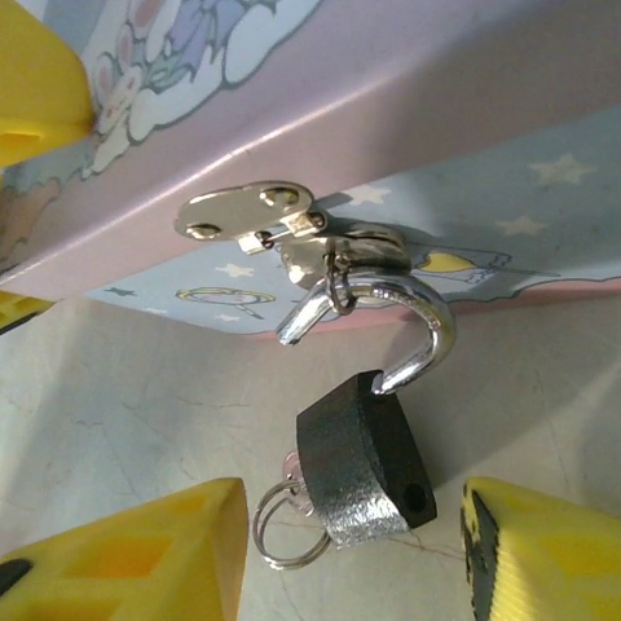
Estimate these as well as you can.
Fingertips: closer than 70 mm to the hasp at pixel (249,214)?

yes

Robot, how far are your fingertips from the padlock at pixel (357,458)? Roughly is fine.

8 mm

pointing at the pastel tin at pixel (558,170): required horizontal and vertical move
Roughly is fine.

right by 23 mm, then up by 62 mm

From the fingertips, how far forward (along the gripper axis) is the key at pixel (287,470)? Roughly is fine.

37 mm

